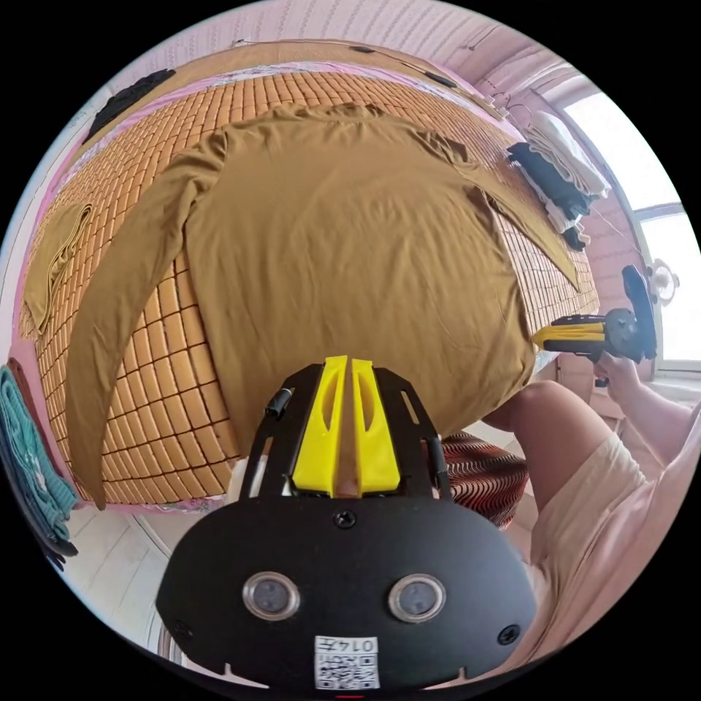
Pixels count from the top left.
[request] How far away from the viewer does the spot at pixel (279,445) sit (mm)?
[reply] I'd estimate 69 millimetres.
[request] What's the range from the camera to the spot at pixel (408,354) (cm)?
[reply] That's 26.3 centimetres.
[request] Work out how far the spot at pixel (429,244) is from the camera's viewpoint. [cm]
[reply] The spot at pixel (429,244) sits about 26.6 centimetres away.
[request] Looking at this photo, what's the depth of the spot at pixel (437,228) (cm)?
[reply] Maybe 27.1 centimetres.
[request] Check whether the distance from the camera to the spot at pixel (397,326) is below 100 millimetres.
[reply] no
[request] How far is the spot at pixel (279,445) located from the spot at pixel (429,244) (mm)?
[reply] approx 313 millimetres
